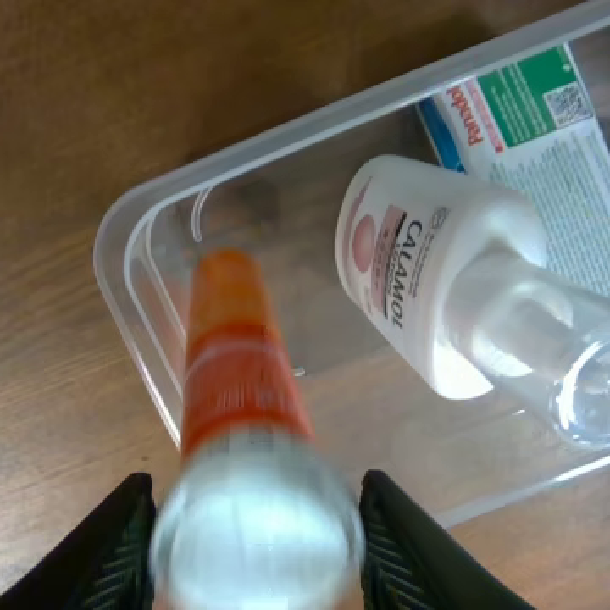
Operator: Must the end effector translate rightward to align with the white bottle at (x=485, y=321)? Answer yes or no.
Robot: Yes
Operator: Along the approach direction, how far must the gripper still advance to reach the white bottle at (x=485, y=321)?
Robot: About 42 mm
